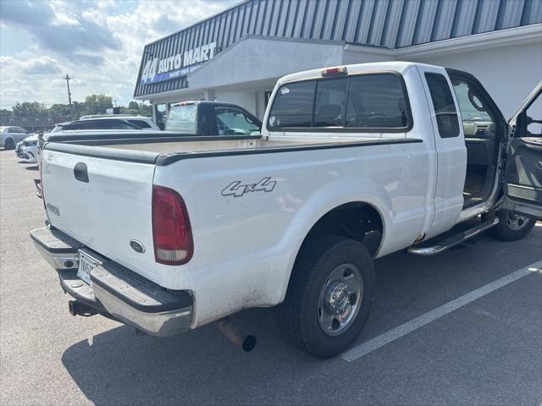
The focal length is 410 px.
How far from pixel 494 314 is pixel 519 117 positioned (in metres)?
2.23

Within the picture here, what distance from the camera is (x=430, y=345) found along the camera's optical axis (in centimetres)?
320

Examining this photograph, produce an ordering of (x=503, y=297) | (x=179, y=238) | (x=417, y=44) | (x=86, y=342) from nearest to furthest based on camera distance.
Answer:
(x=179, y=238), (x=86, y=342), (x=503, y=297), (x=417, y=44)

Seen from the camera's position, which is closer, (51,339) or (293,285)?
(293,285)

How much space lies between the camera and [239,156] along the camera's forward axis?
7.50 ft

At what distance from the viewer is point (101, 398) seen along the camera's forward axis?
8.82ft

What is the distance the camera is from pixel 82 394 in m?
2.74

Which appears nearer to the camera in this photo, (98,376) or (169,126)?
(98,376)

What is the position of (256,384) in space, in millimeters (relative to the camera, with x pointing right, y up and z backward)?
(-101, -1234, -2799)

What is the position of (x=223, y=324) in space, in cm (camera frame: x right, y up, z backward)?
(-29, -76, -257)

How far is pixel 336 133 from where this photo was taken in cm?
415

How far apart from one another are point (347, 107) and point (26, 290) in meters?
3.87

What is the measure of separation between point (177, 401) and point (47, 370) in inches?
42.8

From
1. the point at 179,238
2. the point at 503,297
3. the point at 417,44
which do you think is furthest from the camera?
the point at 417,44

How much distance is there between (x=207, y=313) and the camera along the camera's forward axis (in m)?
2.29

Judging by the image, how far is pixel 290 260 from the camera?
2588 millimetres

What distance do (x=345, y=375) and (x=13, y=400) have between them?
7.25 ft

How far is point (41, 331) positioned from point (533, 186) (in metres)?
4.83

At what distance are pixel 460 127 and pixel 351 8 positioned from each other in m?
9.19

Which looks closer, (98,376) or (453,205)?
(98,376)

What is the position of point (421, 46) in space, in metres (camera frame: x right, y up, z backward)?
(3.54, 3.68, -9.71)

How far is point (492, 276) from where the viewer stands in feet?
14.8

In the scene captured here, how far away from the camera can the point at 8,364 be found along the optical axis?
3070 millimetres
